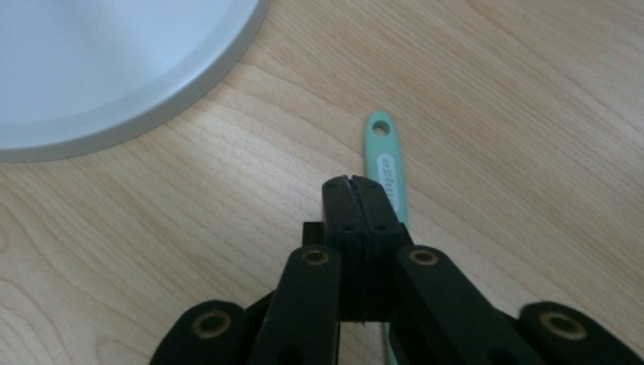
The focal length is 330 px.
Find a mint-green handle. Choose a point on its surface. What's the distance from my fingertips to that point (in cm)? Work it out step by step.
Where the fingertips would meet: pixel (347, 201), depth ≈ 11.2 cm
Mint-green handle: pixel (383, 155), depth ≈ 13.7 cm
Forward = object depth − fingertip depth = 13.7 − 11.2 = 2.5 cm
Right of the fingertips ≈ 1.7 cm
Down from the fingertips ≈ -1.7 cm
Straight-line distance = √(forward² + right² + down²) = √(2.5² + 1.7² + (-1.7)²) = 3.5 cm
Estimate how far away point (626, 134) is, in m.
0.15
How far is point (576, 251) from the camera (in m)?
0.13
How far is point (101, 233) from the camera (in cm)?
13.0
